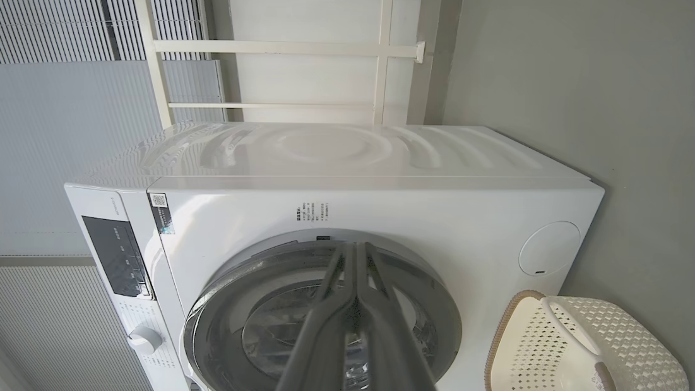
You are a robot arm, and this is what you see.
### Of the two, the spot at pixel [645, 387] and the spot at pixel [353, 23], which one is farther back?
the spot at pixel [353, 23]

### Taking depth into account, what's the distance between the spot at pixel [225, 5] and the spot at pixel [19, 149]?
101.1 cm

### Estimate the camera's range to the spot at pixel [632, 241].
43.6 cm

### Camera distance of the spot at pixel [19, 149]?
115.7 cm

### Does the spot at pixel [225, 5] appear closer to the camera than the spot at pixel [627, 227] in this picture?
no

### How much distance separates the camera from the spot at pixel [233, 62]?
106.5 cm

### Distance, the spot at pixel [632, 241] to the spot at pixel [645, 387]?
21.1 cm

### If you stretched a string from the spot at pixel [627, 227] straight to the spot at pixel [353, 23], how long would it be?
94.9 cm

